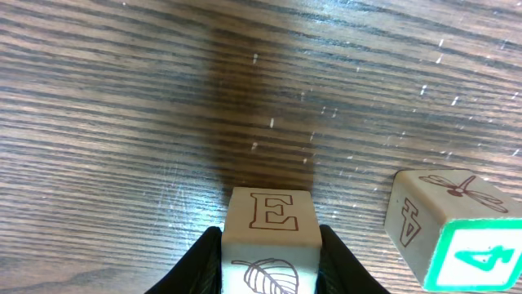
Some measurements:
From which side should air be blown at the teal-topped cube at (453,223) to move it toward the photo's middle, left or right? Right
If a cloth were dragged sideways across the view toward the left, which would be the final one it met, the teal-topped cube at (453,223) or the leaf drawing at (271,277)? The leaf drawing
In a Cartesian frame with y pointing up over the image, would subtracting the y of the teal-topped cube at (453,223) from the y of the leaf drawing give a negative or positive number? Negative
